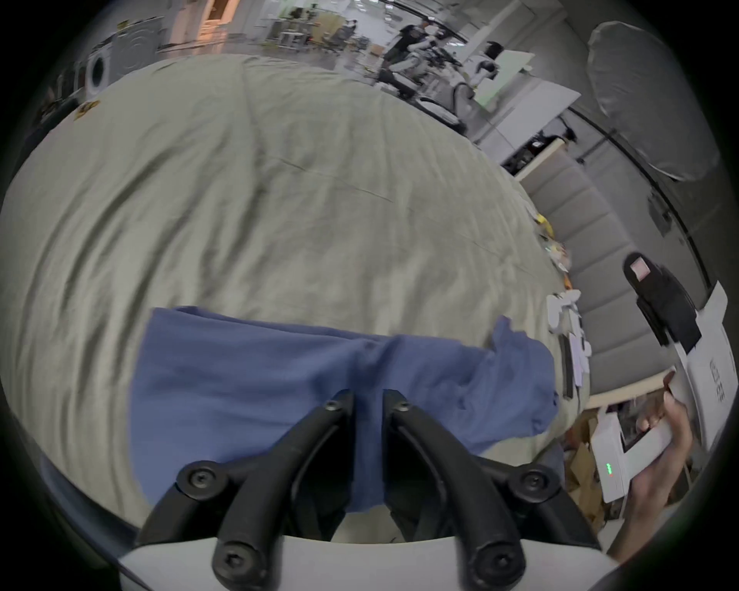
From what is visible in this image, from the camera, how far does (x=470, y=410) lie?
170 millimetres

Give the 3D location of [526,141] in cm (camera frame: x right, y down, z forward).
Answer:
(173.9, -172.7, 161.2)

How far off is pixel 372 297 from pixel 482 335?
6.08 inches

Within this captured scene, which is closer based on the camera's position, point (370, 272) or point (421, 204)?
point (370, 272)

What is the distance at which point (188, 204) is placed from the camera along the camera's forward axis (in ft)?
0.444

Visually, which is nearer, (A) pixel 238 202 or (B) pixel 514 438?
(A) pixel 238 202

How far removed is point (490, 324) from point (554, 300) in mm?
318

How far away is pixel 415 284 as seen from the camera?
22.0cm

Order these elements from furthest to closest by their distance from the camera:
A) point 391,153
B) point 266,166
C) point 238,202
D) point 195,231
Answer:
1. point 391,153
2. point 266,166
3. point 238,202
4. point 195,231

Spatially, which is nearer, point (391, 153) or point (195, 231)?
point (195, 231)

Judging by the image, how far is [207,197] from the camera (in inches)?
5.75

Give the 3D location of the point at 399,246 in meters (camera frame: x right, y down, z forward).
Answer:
(0.032, -0.054, 0.231)

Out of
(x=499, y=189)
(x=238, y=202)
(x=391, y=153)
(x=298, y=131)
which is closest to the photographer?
(x=238, y=202)

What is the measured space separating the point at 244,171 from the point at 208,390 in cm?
19.9

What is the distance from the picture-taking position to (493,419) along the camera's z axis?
16.9 cm

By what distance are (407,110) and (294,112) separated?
48.6cm

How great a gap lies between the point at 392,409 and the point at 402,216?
226 mm

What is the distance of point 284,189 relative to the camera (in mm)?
189

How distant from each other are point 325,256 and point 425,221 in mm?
161

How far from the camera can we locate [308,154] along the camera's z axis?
22.5cm

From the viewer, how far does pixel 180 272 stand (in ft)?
0.392

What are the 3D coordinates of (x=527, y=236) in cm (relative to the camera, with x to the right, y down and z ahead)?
(45.6, -17.6, 51.4)

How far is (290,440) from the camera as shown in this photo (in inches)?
2.48
